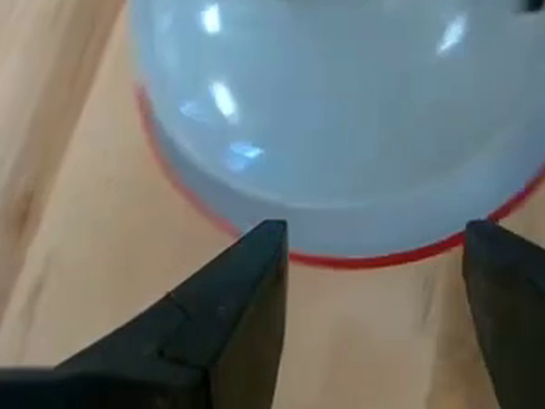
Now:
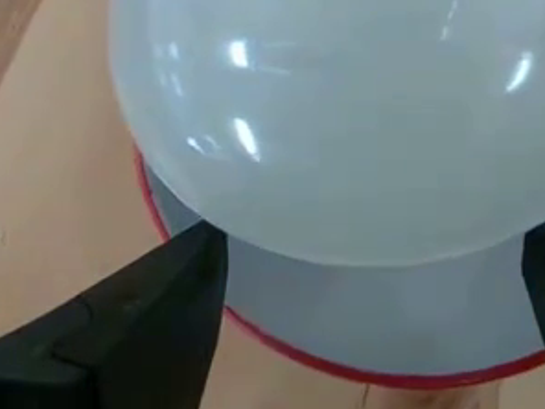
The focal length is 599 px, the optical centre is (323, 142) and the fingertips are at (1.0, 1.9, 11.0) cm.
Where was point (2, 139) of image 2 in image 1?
[108, 103]
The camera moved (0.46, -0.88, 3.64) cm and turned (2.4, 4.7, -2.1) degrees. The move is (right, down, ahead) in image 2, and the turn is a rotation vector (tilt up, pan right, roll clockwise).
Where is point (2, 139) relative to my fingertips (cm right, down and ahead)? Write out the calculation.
Match in image 1: (108, 103)
Lens distortion: small
With the camera's turn undone = (108, 103) rotated by (-2.4, -4.7, 2.1) degrees = (52, 118)
Shift in x = 52 - 2 = 50 px
Pixels from centre = 52 - 323 = -271 px
Depth = (focal length · move right - pixels from centre · move ahead) / shift = (599 · 0.46 - (-271) · 3.64) / 50 = (275.54 - (-986.44)) / 50 = 1261.98 / 50 = 25.2 cm
Right of the camera = (x - centre x) · depth / focal length = (2 - 323) · 25.2 / 599 = -13.5 cm
Down from the camera = (y - centre y) · depth / focal length = (139 - 142) · 25.2 / 599 = -0.1 cm
From the fingertips = (right, down, depth) - fingertips = (-13.5, -0.1, 25.2) - (1.0, 1.9, 11.0) = (-14.5, -2.0, 14.2) cm
Between the fingers? no
